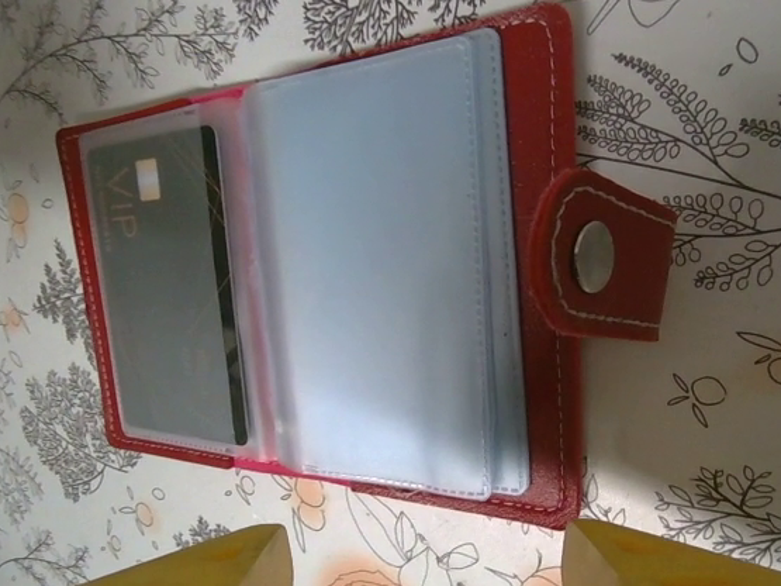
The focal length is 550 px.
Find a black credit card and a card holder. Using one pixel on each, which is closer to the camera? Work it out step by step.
Black credit card: at (155, 183), depth ≈ 15.2 cm
Card holder: at (405, 196), depth ≈ 12.5 cm
Comparison: 12.5 < 15.2
Closer: card holder
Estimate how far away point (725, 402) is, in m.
0.101
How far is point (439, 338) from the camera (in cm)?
12.7
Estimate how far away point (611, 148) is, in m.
0.103
